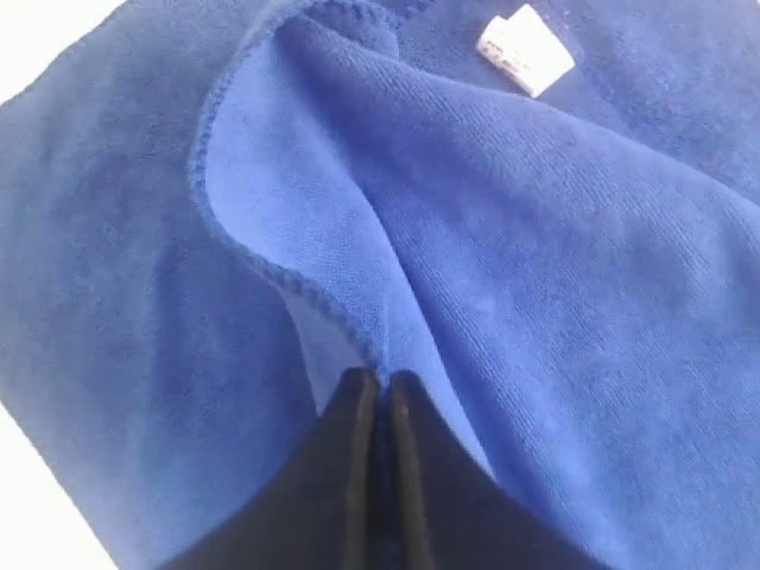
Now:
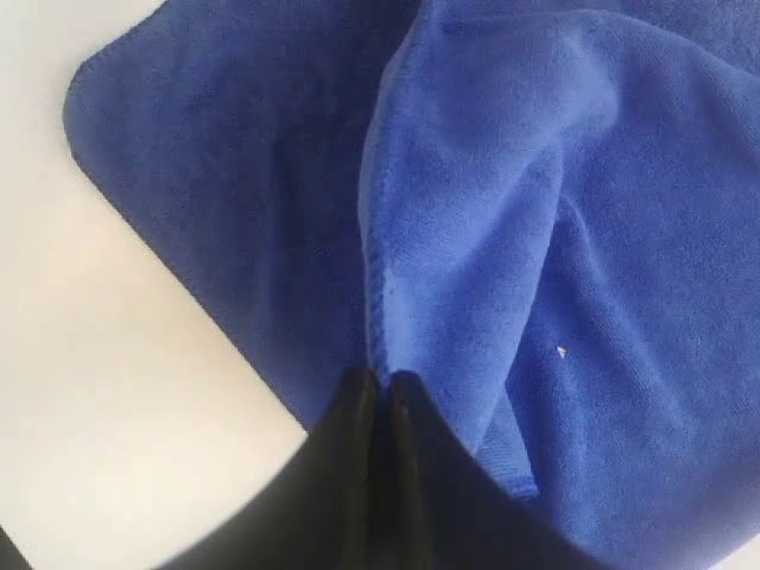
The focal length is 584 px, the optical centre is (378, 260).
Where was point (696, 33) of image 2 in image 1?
[714, 156]
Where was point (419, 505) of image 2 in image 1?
on the gripper
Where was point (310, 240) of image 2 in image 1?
[197, 395]
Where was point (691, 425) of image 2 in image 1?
out of view
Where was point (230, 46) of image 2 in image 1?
[113, 138]
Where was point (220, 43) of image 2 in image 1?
[100, 132]
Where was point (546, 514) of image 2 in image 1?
out of view
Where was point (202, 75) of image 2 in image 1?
[75, 172]
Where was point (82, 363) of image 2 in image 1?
out of view
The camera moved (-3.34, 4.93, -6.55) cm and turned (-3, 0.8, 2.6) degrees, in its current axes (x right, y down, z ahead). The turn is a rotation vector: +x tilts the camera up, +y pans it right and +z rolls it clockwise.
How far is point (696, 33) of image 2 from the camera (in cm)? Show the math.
In image 1: (714, 156)
Lens distortion: small
Corrected for the turn = (714, 156) rotated by (3, -0.8, -2.6) degrees = (701, 110)
Shift in y = 110 - 33 = 77 px
Pixels from centre = 110 - 260 = -150 px
Depth = (focal length * move down - pixels from centre * move ahead) / shift = (584 * 4.93 - (-150) * (-6.55)) / 77 = (2879.12 - 982.5) / 77 = 1896.62 / 77 = 24.6 cm
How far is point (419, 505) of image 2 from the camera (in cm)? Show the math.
In image 1: it moves with the camera, so can't triangulate
Estimated depth ~ 7.1 cm
